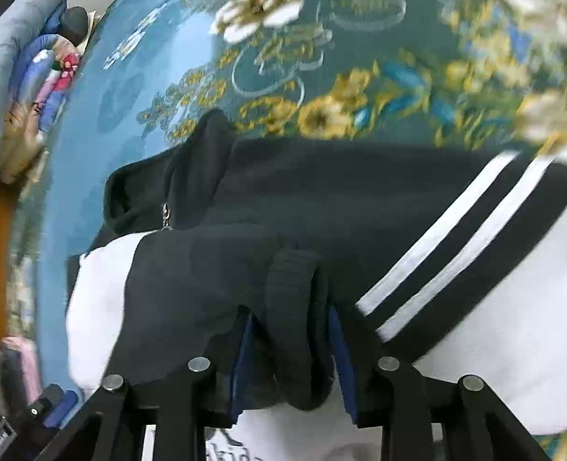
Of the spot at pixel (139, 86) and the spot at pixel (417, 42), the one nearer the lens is the spot at pixel (417, 42).
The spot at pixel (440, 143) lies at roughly 0.158 meters from the camera.
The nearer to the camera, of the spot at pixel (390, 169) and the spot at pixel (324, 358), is the spot at pixel (324, 358).
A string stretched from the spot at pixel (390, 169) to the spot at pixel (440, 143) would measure 0.047 meters.
